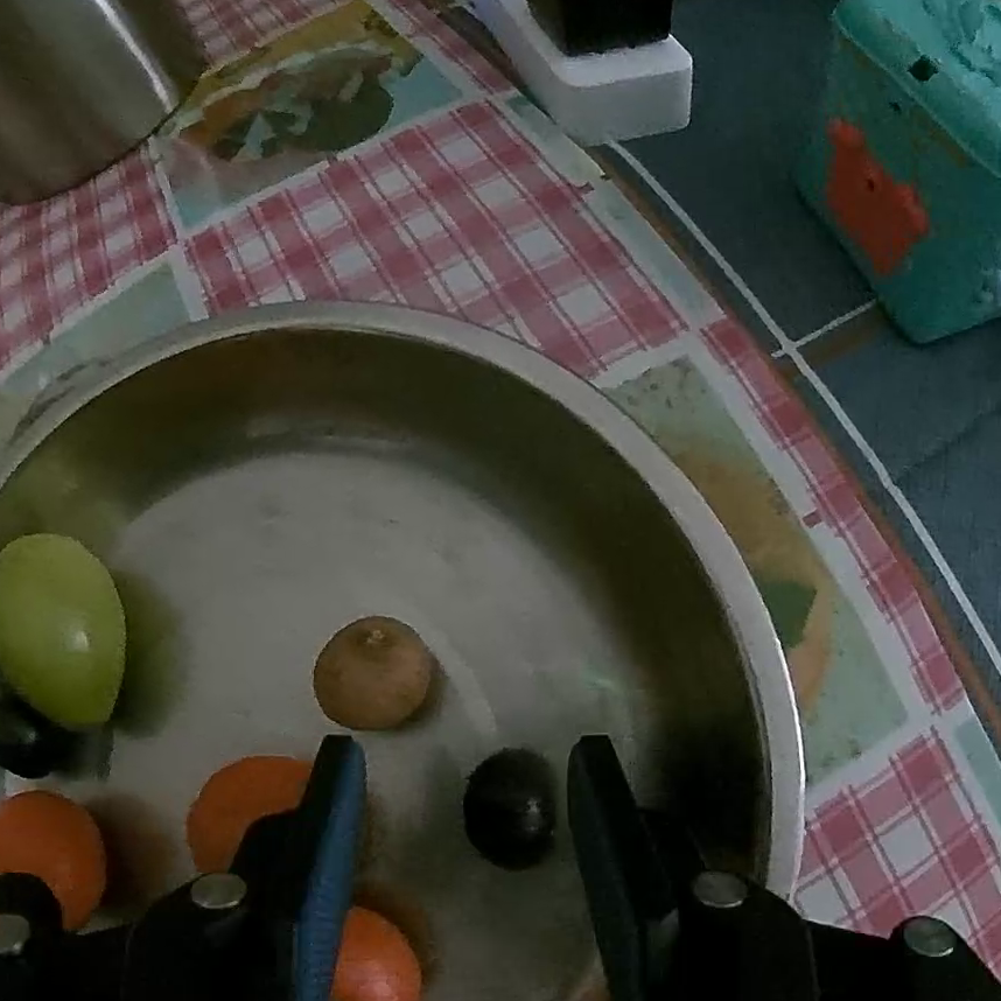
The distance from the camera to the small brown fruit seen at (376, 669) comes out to 149 millimeters.
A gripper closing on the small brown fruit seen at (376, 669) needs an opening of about 26 millimeters.
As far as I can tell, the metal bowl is 188 millimeters from the camera.
